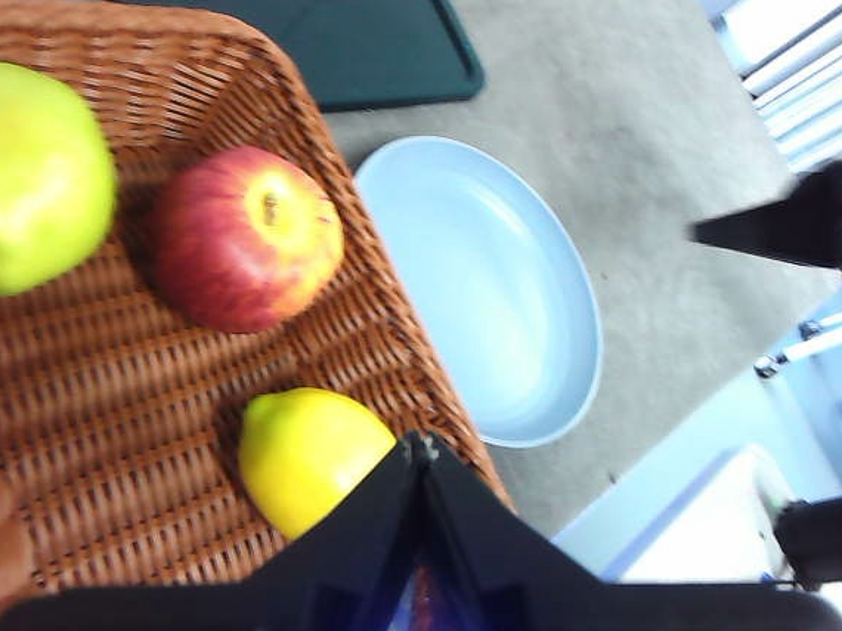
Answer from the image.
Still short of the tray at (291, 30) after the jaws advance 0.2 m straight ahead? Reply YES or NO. YES
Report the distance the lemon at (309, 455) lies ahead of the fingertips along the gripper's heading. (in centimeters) 10.3 cm
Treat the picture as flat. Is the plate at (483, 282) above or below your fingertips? above
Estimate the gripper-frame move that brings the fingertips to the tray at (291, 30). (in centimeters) 7.9 cm to the left, 9.3 cm up, 33.2 cm forward
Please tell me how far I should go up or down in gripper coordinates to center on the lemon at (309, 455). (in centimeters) 6.5 cm down
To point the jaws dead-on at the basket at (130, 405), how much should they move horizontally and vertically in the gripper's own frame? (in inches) 4.5 in to the left, 2.2 in down
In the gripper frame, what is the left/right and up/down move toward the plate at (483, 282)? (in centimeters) 4.2 cm to the right, 6.0 cm down
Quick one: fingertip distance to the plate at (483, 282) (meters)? 0.313 m
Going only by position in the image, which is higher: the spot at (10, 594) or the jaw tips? the jaw tips
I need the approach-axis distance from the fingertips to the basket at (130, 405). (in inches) 4.9 in
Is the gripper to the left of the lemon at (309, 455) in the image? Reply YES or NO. NO
